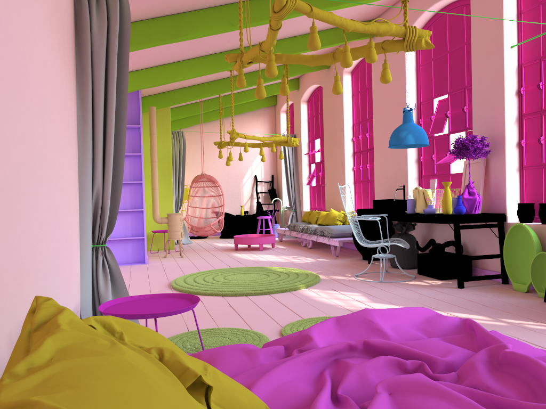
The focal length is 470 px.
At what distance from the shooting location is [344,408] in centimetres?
158

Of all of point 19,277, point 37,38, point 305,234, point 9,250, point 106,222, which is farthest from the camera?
point 305,234

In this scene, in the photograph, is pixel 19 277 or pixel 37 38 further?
pixel 37 38

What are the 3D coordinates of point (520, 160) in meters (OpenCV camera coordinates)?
(2.87, -0.58, 5.49)

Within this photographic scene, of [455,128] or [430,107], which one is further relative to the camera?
[430,107]

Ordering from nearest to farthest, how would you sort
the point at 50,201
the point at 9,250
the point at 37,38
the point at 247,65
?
the point at 9,250, the point at 37,38, the point at 50,201, the point at 247,65

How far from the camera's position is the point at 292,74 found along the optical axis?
9.94 m

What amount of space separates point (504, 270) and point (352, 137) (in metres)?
4.90

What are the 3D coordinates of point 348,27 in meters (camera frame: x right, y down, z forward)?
(0.60, -1.43, 3.71)

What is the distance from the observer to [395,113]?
7702 millimetres

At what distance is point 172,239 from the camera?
8.78 meters

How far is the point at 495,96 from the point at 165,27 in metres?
3.89

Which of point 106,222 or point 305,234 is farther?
point 305,234

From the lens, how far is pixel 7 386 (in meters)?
0.79

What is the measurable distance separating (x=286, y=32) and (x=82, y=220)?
5.25 metres

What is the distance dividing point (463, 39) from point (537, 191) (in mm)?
2400

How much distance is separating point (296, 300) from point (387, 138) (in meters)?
4.11

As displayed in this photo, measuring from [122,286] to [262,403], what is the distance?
89.5 inches

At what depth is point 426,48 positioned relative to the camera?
395 cm

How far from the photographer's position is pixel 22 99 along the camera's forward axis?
1.75 m

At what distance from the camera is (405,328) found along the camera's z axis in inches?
93.5

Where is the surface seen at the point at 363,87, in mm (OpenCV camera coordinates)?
(1761, -2387, 9214)

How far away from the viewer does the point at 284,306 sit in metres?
4.64
